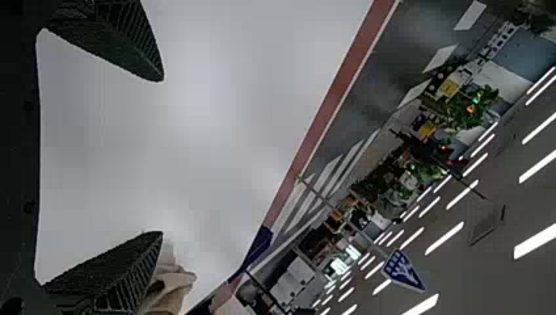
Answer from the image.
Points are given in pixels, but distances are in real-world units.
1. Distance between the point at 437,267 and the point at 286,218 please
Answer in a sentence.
Taking depth into account, the point at 437,267 and the point at 286,218 are 10.2 ft apart.
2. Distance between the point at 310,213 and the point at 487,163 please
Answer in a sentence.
Taking depth into account, the point at 310,213 and the point at 487,163 are 17.1 ft apart.
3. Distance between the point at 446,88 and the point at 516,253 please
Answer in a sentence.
Taking depth into account, the point at 446,88 and the point at 516,253 are 16.7 ft apart.
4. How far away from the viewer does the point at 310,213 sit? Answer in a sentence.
The range from the camera to the point at 310,213 is 22.9 ft.
